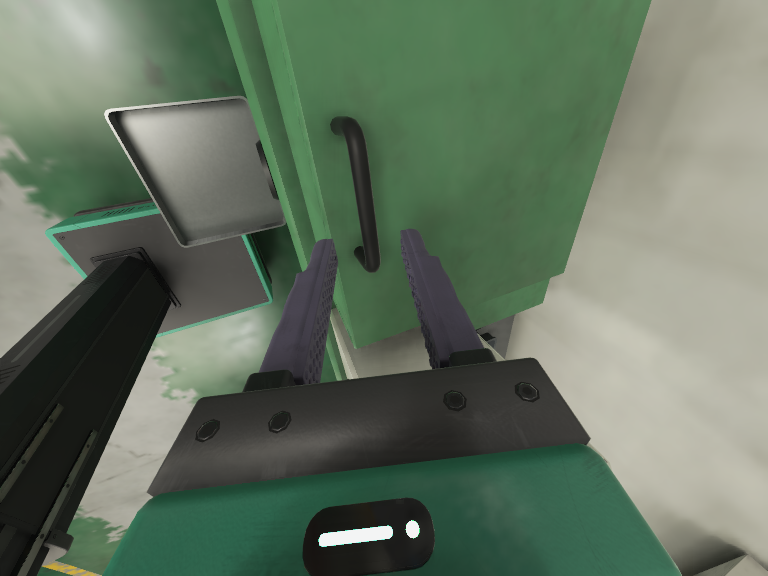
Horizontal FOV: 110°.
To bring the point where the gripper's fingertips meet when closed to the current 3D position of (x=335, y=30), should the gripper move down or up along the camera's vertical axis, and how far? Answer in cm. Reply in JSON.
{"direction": "up", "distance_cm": 13.3}

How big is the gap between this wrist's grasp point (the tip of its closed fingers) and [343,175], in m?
0.079

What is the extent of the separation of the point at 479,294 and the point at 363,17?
11.12 inches

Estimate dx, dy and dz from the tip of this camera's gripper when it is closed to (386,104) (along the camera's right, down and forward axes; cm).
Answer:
(1.1, -10.8, 3.1)

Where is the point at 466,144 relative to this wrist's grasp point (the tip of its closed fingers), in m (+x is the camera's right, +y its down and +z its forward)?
(0.082, -0.100, 0.070)

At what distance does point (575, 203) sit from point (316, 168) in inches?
12.13

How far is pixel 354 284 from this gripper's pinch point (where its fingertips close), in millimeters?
103

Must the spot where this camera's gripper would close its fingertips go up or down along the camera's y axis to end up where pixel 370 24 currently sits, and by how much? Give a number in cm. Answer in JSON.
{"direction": "up", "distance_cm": 14.2}

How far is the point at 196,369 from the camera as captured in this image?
50.59 inches

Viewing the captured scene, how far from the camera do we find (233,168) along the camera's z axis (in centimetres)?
45.1

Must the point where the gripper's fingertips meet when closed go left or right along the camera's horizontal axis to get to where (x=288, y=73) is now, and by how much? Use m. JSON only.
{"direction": "left", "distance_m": 0.053}

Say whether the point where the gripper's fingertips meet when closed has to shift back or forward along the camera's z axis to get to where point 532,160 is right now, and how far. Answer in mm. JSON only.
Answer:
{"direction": "forward", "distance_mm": 104}

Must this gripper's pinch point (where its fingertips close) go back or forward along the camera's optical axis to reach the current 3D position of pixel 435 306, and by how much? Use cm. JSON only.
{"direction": "back", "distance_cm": 6.8}

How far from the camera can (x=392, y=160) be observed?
0.717 feet

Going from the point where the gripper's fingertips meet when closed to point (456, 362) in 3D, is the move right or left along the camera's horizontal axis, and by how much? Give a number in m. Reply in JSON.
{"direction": "right", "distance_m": 0.030}

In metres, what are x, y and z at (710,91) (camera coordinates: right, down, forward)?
(0.457, -0.275, 0.378)

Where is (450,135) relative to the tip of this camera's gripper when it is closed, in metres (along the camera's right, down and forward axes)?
(0.065, -0.102, 0.060)

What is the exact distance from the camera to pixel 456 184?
25.2 cm

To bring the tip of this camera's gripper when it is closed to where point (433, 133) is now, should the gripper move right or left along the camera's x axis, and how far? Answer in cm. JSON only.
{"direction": "right", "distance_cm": 5.0}

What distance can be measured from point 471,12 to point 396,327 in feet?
0.901
